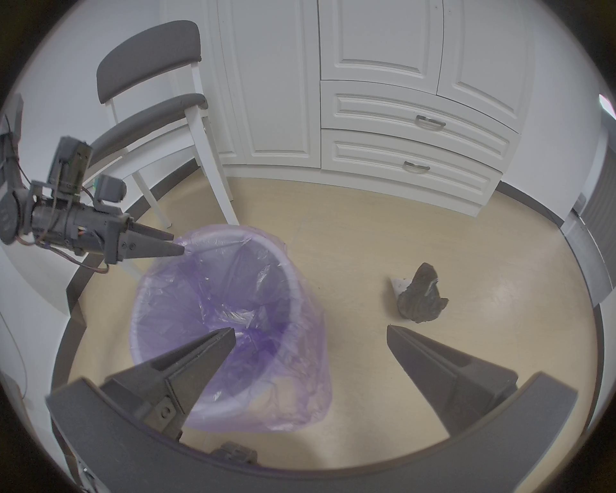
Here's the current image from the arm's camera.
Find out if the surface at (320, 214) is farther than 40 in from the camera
No.

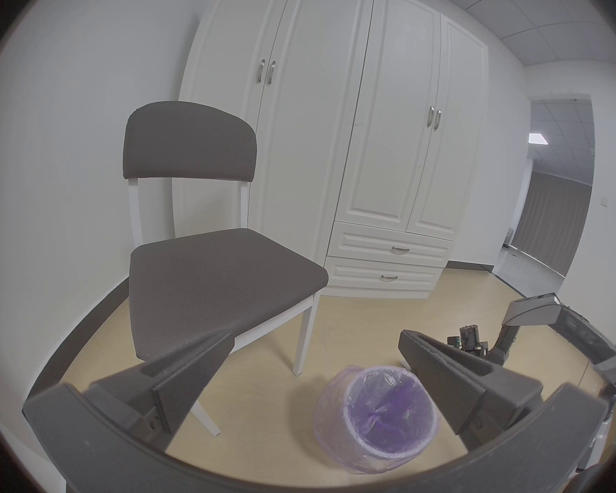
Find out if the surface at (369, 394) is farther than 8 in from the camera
Yes.

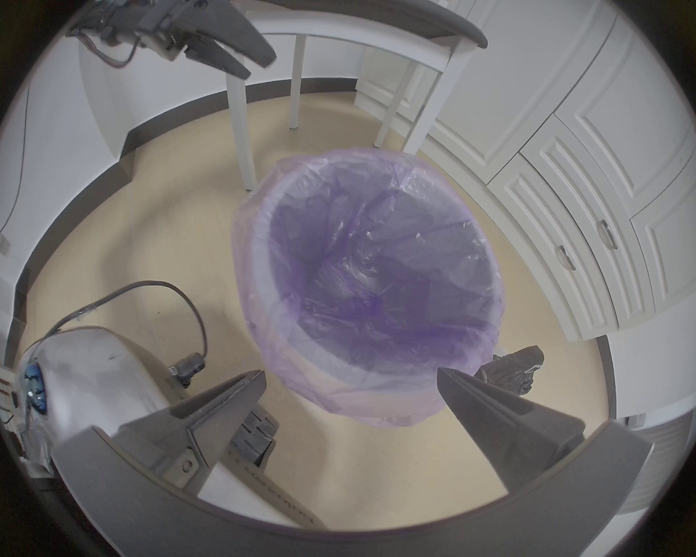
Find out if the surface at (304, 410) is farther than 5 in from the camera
Yes.

